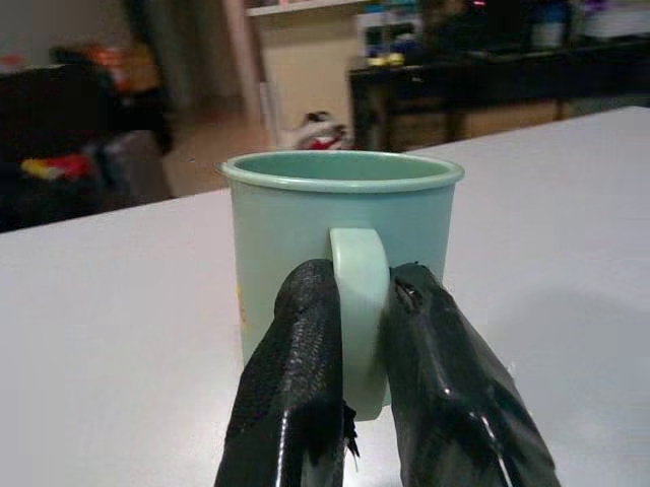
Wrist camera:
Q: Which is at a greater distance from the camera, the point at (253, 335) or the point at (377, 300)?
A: the point at (253, 335)
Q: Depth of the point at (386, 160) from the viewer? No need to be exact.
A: 17 cm
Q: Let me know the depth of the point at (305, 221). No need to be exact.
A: 10 cm
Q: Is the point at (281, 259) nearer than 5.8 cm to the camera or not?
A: no
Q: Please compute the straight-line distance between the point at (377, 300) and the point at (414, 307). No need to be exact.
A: 1 cm
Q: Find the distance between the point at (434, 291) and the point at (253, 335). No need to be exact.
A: 8 cm
